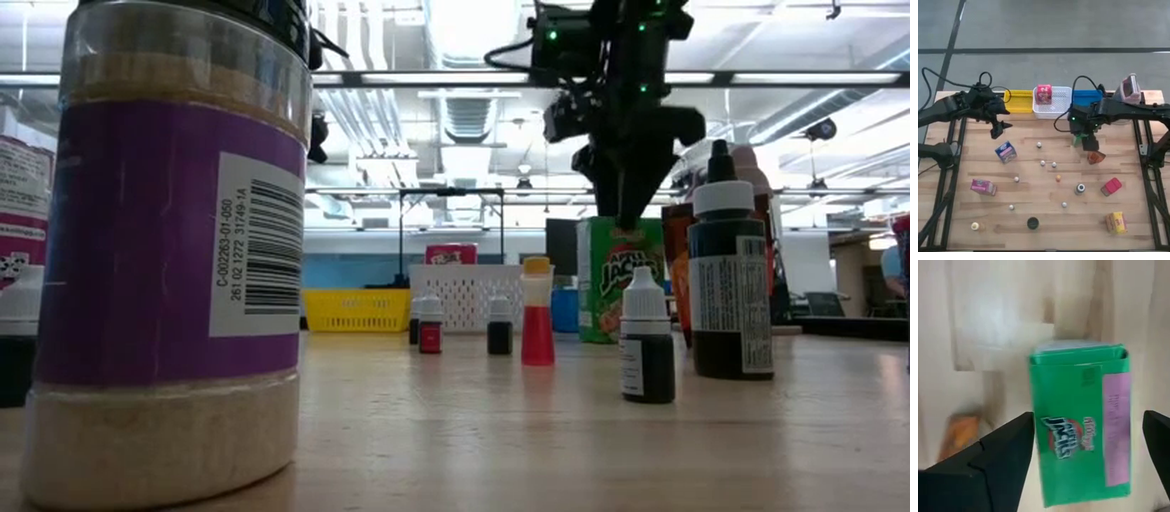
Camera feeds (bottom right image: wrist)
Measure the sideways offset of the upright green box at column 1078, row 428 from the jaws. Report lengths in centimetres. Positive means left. 0.8
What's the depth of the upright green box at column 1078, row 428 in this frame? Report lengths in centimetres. 9.6
